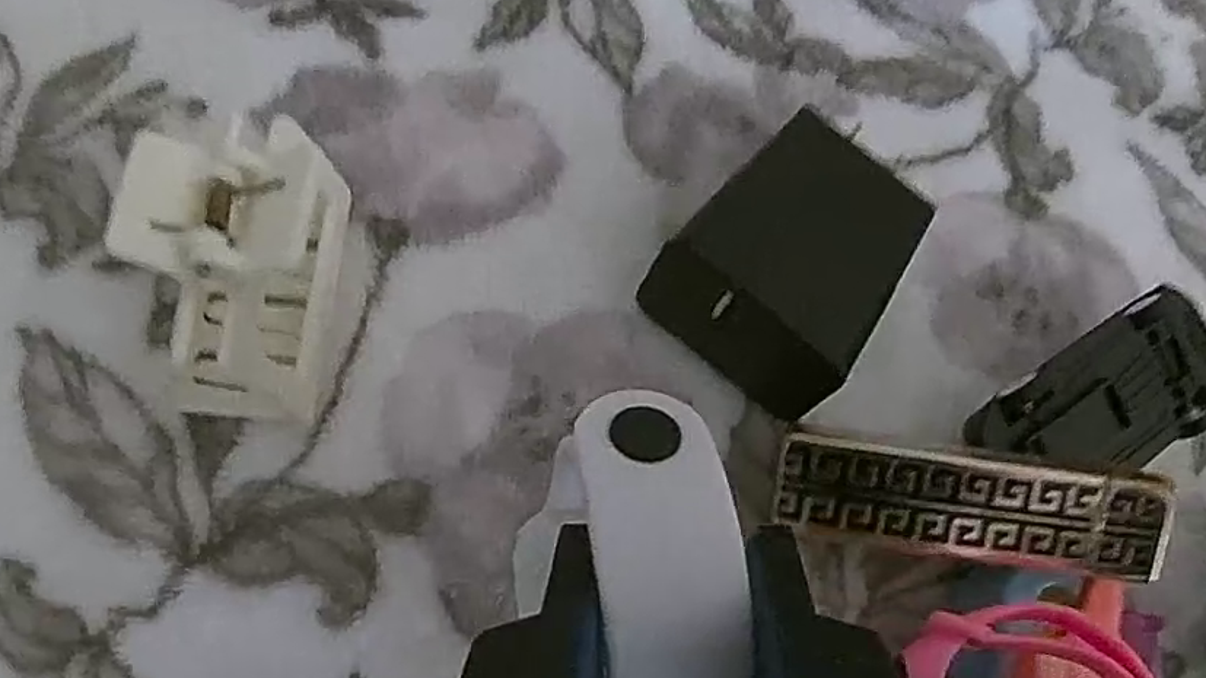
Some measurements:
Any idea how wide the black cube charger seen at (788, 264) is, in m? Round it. ~0.06 metres
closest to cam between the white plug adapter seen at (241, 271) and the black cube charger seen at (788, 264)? The white plug adapter
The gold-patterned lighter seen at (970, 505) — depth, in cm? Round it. ~16 centimetres
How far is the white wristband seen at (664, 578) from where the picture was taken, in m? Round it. ~0.11 metres
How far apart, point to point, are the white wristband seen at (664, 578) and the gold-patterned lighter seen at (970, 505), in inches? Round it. ~3 inches
